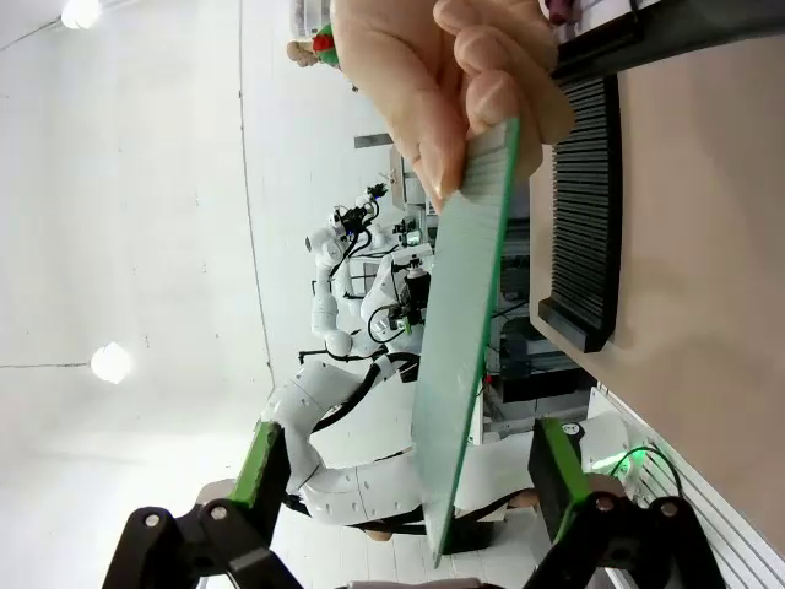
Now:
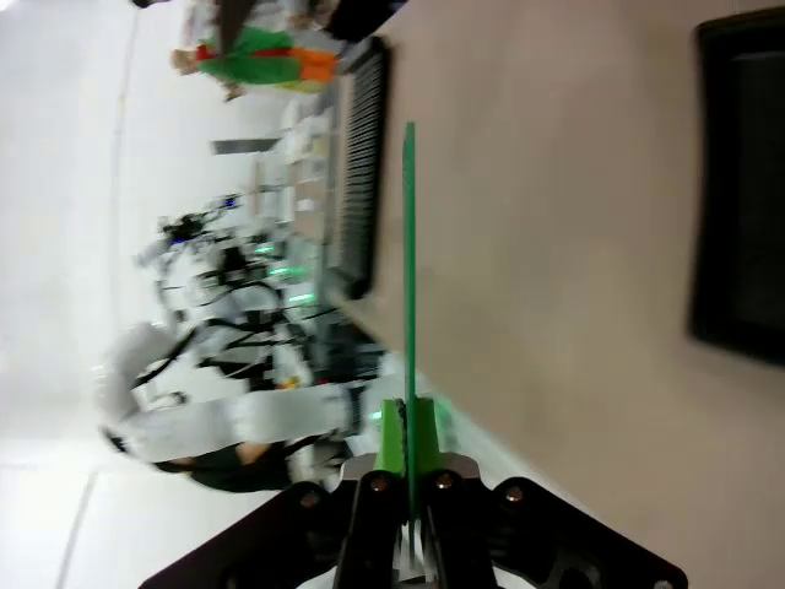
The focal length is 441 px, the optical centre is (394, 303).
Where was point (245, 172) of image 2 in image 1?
[385, 162]
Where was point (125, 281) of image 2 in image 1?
[267, 275]
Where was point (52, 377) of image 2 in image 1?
[194, 372]
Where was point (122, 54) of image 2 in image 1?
[235, 51]
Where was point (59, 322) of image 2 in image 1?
[200, 318]
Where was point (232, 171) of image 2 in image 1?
[373, 162]
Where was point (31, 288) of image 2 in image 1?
[168, 288]
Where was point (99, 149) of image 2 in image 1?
[227, 146]
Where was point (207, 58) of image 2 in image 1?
[326, 48]
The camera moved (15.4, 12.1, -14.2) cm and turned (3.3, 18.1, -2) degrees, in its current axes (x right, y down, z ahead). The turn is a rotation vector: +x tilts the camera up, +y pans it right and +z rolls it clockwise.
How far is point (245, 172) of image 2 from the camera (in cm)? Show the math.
Match in image 1: (385, 162)
Lens distortion: too large to triangulate
Depth by eye ≈ 498.7 cm
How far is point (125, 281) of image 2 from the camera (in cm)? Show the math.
Match in image 1: (267, 275)
Lens distortion: too large to triangulate
Depth by eye ≈ 470.1 cm
